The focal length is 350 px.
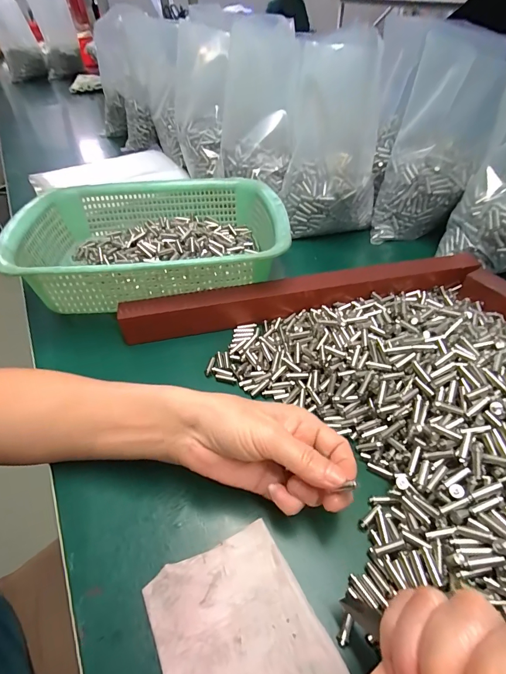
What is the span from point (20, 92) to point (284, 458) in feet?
5.487

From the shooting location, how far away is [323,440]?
0.760 feet

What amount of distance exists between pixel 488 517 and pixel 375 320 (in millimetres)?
182

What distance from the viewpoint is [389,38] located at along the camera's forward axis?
0.482 m

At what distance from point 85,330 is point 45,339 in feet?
0.141

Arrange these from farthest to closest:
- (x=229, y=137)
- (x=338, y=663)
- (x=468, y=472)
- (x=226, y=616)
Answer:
(x=229, y=137) > (x=468, y=472) > (x=226, y=616) > (x=338, y=663)

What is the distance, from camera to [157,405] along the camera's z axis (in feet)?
0.771

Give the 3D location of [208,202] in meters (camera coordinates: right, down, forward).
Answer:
(-0.063, -0.193, 0.508)

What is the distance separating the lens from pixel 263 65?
0.475m

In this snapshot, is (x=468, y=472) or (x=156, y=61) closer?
(x=468, y=472)

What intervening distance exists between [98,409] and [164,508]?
86 millimetres

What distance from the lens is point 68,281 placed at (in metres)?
0.343

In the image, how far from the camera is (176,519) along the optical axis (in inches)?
9.61

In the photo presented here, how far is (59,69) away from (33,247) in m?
1.409

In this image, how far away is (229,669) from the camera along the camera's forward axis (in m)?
0.184

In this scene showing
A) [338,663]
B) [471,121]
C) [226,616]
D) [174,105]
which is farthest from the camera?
[174,105]

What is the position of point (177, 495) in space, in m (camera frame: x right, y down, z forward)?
(-0.056, 0.118, 0.256)

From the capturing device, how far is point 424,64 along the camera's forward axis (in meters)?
0.438

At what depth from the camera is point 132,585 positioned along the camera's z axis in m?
0.216

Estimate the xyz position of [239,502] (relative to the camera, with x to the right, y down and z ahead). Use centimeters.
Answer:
(-1.0, 12.4, 25.6)

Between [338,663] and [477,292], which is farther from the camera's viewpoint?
[477,292]

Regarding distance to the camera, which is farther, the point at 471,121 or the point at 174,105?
the point at 174,105

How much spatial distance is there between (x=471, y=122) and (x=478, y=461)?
1.397ft
